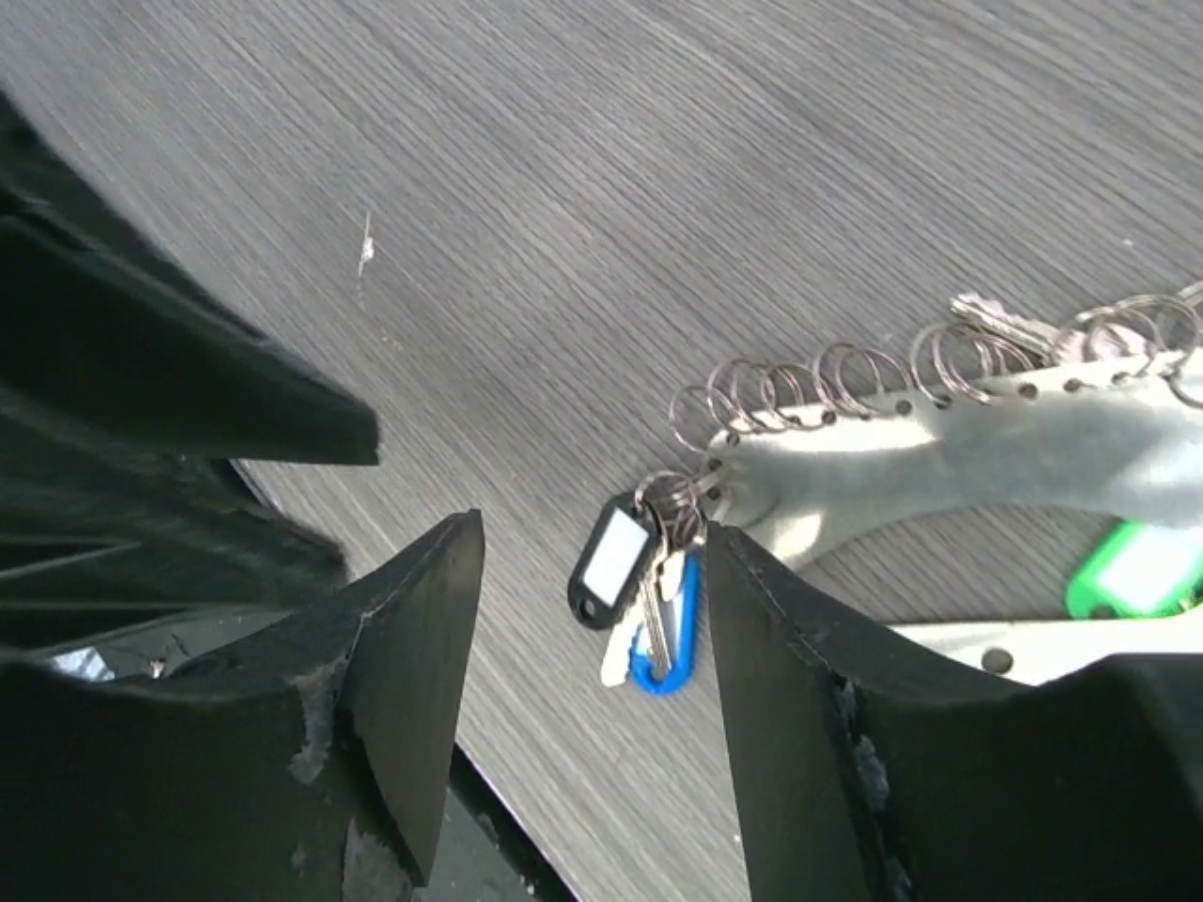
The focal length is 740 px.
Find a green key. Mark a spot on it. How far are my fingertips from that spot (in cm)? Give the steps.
Where the fingertips would meet: at (590, 539), depth ≈ 14.9 cm
Green key: at (1147, 572), depth ≈ 18.3 cm
Forward = object depth - fingertip depth = 18.3 - 14.9 = 3.4 cm
Right of the fingertips ≈ 13.9 cm
Down from the fingertips ≈ 1.3 cm
Total distance = √(forward² + right² + down²) = √(3.4² + 13.9² + 1.3²) = 14.4 cm
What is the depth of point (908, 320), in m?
0.21
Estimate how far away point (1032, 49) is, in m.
0.20
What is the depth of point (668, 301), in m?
0.23
